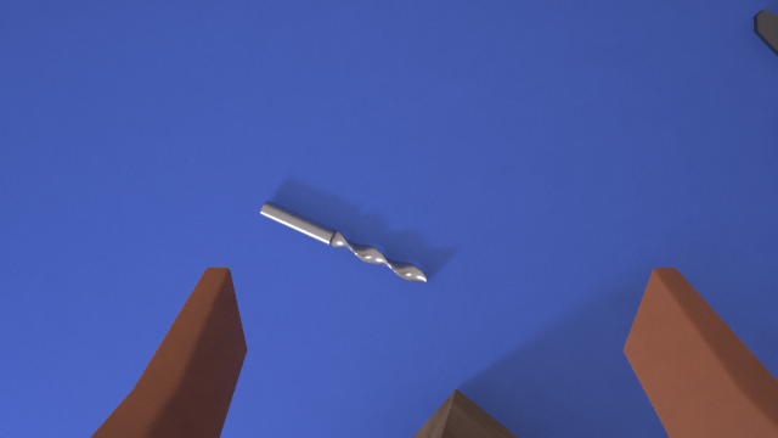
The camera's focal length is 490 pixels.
Robot self-check: advance 0.07 m in gripper direction; still short of the surface at [458, 285]? Answer: No
I need to line up with the surface at [458, 285]. How far sideways? Answer: Relative to the jaws, the side-to-side position of the surface at [458, 285] is 0.013 m right.
In gripper-forward terms, how far away is the drill bit located at [339, 241] from the tips? Answer: The drill bit located at [339, 241] lies ahead of the gripper tips, along the gripper axis, by 0.065 m.
